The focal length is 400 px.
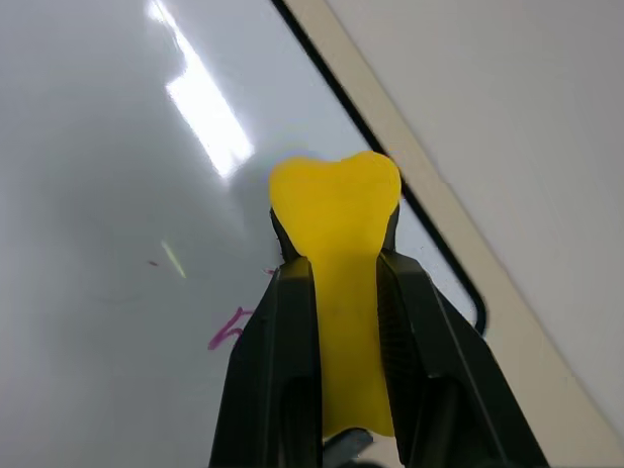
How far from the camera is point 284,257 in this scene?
10.8cm

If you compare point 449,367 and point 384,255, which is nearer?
point 449,367

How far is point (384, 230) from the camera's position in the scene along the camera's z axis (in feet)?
0.340

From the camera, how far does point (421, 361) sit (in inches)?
2.48

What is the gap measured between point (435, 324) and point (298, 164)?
0.203 ft

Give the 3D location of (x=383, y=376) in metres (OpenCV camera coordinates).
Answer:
(0.016, 0.031, 0.088)

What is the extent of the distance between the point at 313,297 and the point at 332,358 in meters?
0.019

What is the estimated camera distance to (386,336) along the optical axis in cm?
8.2

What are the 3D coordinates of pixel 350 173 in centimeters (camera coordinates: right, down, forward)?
(1.1, -1.7, 11.1)

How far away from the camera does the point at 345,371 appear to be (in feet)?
0.284

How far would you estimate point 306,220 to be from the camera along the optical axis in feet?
0.332

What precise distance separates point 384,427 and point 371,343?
0.059 ft

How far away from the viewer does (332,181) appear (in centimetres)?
10.9

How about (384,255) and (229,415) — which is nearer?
(229,415)

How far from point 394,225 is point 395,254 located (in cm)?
1.3

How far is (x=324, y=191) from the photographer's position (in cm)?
10.7

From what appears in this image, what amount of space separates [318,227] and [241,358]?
4.3cm

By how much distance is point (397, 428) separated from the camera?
0.075m

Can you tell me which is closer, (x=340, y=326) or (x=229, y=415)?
(x=229, y=415)

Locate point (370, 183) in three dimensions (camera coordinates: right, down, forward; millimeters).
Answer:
(16, -14, 109)

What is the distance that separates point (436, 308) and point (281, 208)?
0.048 meters
